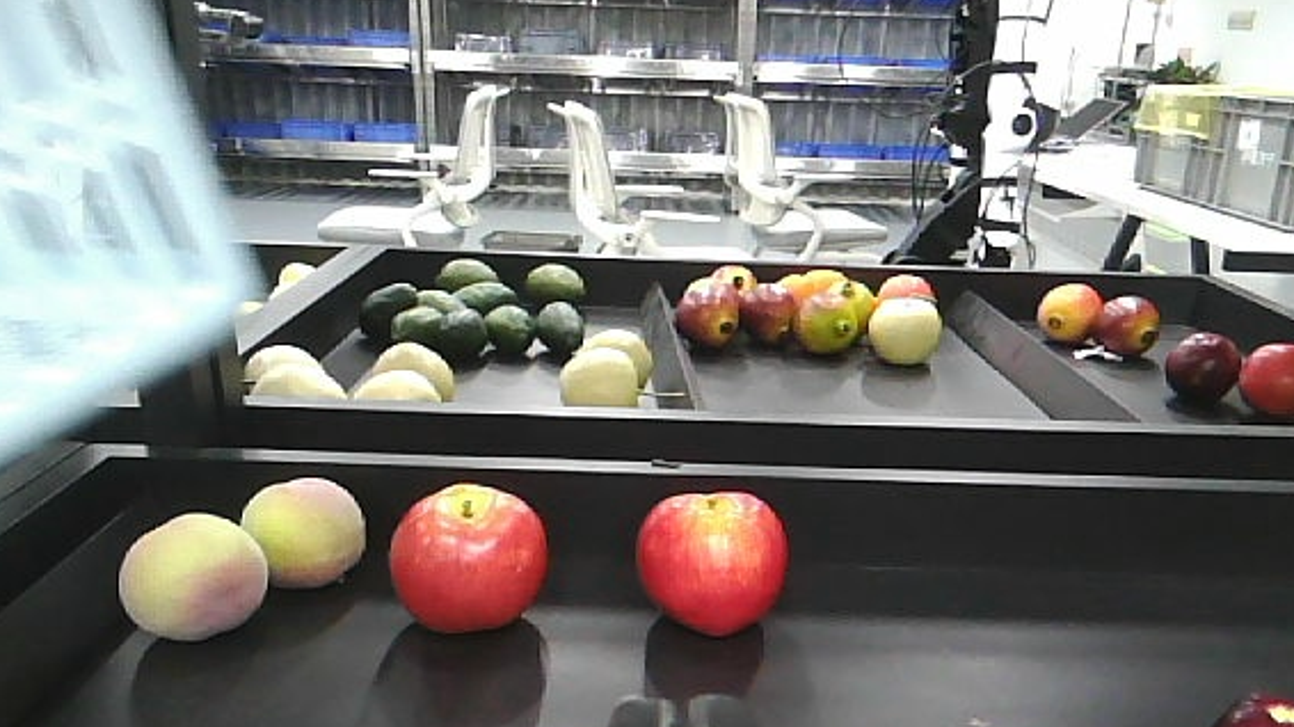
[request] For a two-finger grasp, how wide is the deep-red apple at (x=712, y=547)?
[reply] approx. 97 mm
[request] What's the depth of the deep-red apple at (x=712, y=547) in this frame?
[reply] approx. 700 mm
